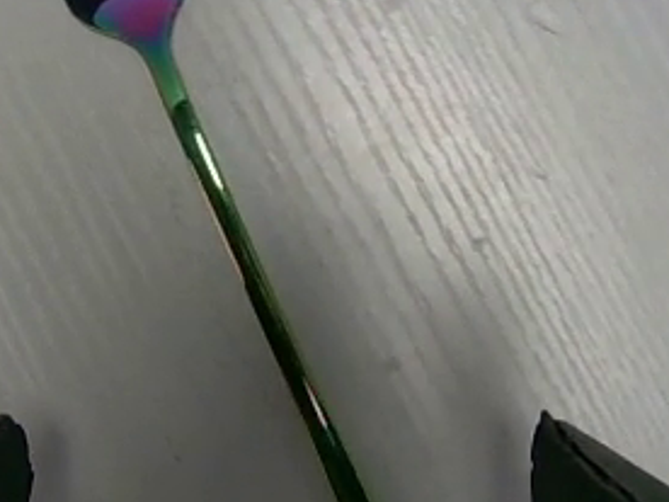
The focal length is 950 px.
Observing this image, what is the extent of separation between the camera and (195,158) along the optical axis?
17.0 centimetres

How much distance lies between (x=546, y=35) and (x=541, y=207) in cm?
3.0

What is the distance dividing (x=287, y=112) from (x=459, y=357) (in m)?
0.053

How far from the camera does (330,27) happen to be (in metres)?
0.170

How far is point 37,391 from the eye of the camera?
0.171 meters

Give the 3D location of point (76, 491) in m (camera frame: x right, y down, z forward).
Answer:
(-0.048, 0.044, 0.171)

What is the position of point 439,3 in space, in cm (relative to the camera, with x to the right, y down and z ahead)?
(1.8, -4.3, 17.1)

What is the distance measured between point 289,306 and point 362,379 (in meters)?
0.019

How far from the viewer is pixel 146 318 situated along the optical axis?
17.1cm

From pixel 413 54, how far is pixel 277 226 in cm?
3.8

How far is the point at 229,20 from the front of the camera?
0.558ft

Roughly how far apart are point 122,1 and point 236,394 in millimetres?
72

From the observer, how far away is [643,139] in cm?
17.1

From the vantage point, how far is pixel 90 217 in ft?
0.559

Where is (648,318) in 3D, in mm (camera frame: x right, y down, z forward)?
(57, 12, 172)

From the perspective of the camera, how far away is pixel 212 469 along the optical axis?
0.171 m

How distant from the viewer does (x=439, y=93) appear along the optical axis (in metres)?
0.171

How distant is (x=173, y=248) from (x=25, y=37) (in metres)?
0.045
